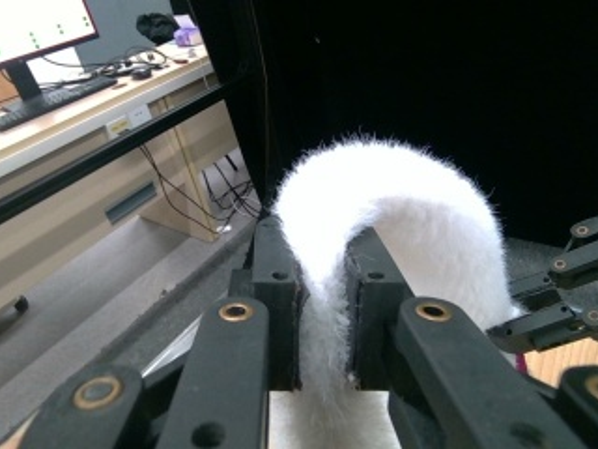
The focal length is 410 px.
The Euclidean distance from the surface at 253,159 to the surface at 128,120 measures seventeen inches.
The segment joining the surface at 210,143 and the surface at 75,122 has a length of twenty-three inches.
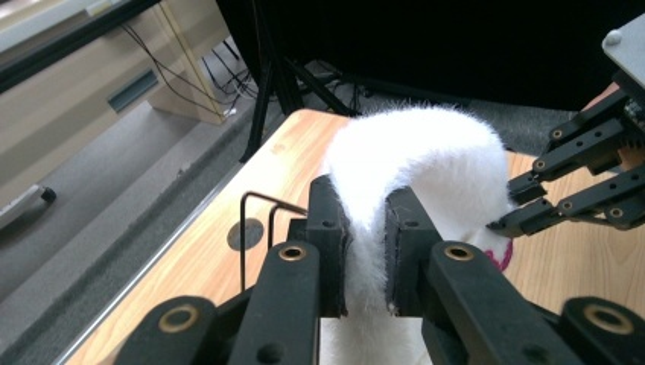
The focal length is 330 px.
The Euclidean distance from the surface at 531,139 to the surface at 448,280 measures fifty-three inches.
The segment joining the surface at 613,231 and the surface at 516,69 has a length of forty inches.
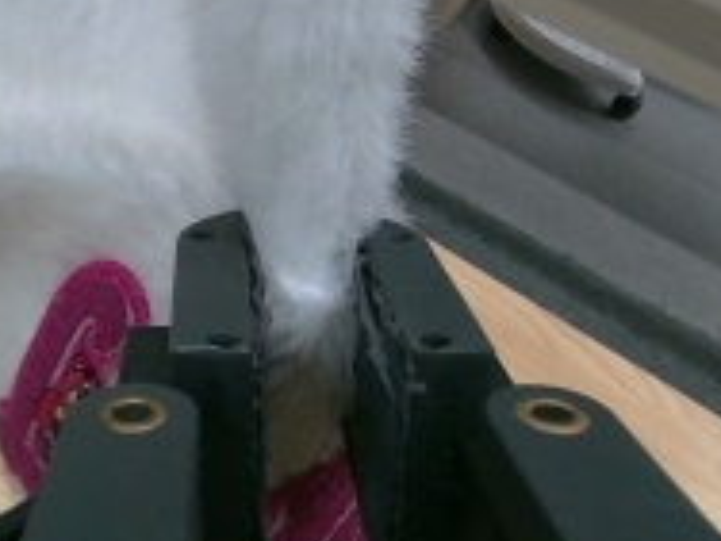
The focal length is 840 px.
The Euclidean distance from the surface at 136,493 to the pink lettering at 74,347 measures three inches.
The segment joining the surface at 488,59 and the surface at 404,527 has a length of seventy-five inches.
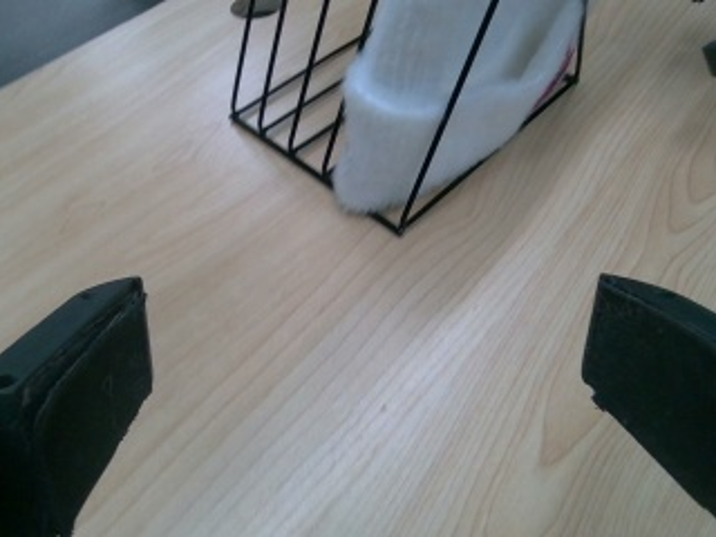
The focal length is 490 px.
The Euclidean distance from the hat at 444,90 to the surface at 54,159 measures eleven inches.
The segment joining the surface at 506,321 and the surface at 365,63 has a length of six inches.
